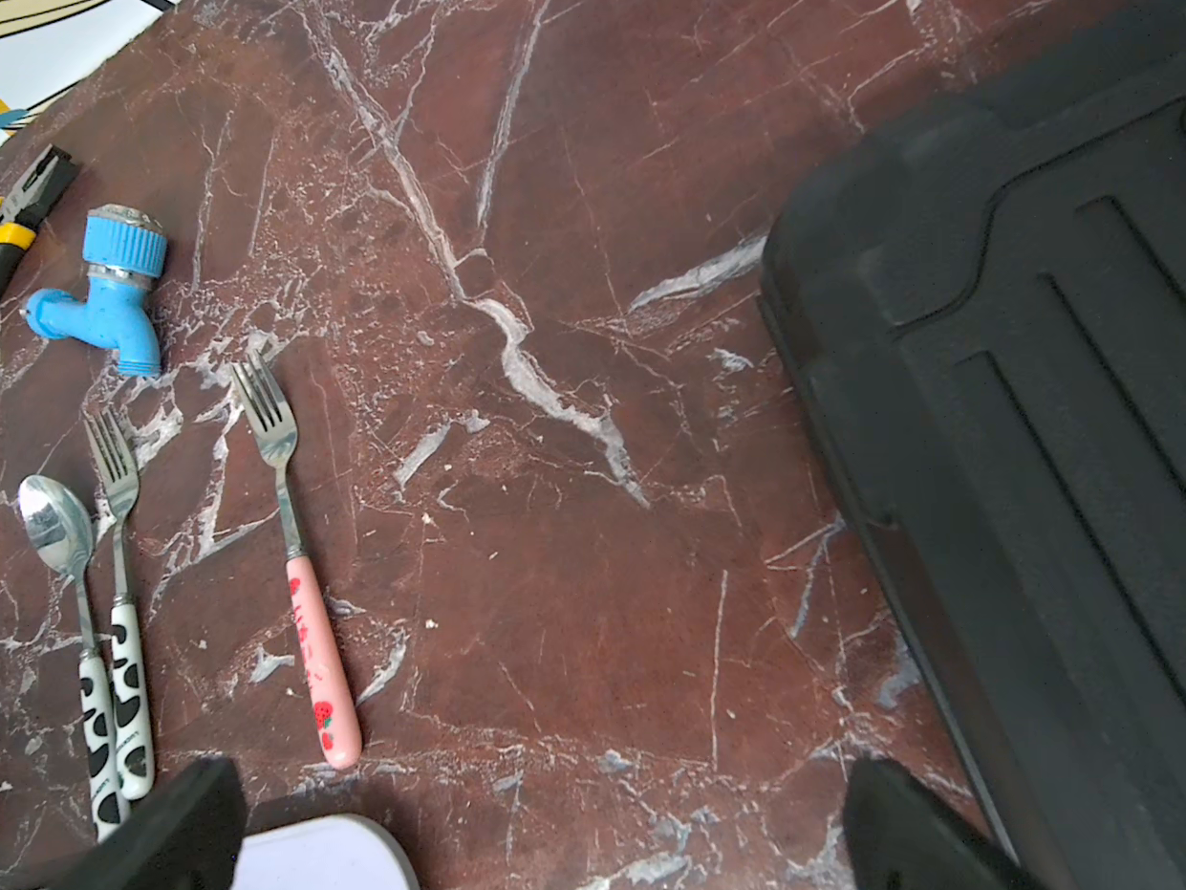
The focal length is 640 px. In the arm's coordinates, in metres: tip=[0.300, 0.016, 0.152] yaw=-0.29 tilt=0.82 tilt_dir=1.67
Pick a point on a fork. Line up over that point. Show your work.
Fork: at (256, 388)
Spot straight below the gripper: (694, 700)
Error right in the picture ≈ -0.205 m
Error up in the picture ≈ 0.126 m
Picture right, in the arm's axes = (cos(yaw), sin(yaw)) = (cos(-0.29), sin(-0.29)) = (0.958, -0.286)
Picture up, in the arm's axes = (-sin(yaw), cos(yaw)) = (0.286, 0.958)
Move = error right * picture right + error up * picture up = -0.205 * (0.958, -0.286) + 0.126 * (0.286, 0.958) = (-0.160, 0.179) m
New position = tip + move = (0.300, 0.016) + (-0.160, 0.179) = (0.140, 0.195) m
Distance to move = sqrt((-0.160)^2 + 0.179^2) = 0.240 m
Lined up before the move (within 0.02 m)? 0.240 >= 0.02, so no
